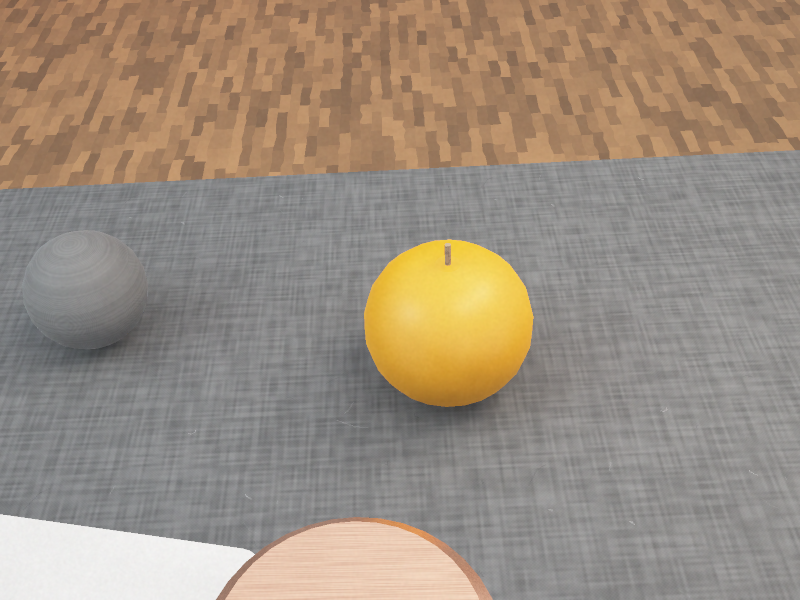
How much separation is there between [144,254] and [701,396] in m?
0.297

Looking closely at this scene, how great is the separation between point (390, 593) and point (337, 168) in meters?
1.950

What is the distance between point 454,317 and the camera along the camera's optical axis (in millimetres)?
366

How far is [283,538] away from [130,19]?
9.126 ft

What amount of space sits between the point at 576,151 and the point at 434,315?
6.091 ft

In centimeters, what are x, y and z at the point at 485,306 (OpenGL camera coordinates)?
(3.5, -0.3, -36.9)

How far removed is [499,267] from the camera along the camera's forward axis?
385 millimetres

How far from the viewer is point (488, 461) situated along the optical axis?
0.388 metres

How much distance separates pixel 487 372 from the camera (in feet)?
1.229

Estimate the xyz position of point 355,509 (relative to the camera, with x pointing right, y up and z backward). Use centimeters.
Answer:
(-1.8, -8.5, -37.3)

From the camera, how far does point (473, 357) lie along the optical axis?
369 mm

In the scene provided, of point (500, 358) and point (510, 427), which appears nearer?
point (500, 358)

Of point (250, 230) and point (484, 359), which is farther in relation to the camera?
point (250, 230)

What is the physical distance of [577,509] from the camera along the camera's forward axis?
0.369 metres

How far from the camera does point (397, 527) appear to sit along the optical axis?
9.38 inches

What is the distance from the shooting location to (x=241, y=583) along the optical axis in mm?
228

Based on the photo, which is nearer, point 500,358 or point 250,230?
point 500,358

